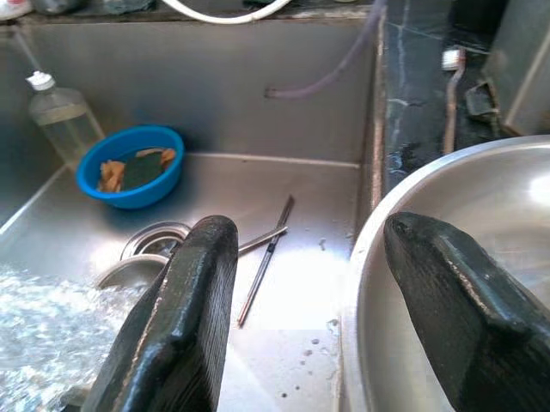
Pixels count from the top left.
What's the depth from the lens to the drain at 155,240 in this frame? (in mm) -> roughly 501 mm
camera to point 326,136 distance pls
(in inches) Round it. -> roughly 20 in
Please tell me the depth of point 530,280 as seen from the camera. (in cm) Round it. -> roughly 14 cm
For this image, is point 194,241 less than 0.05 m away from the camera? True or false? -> false
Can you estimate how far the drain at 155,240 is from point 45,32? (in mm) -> roughly 348 mm
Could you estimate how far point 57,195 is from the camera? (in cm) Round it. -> roughly 58 cm
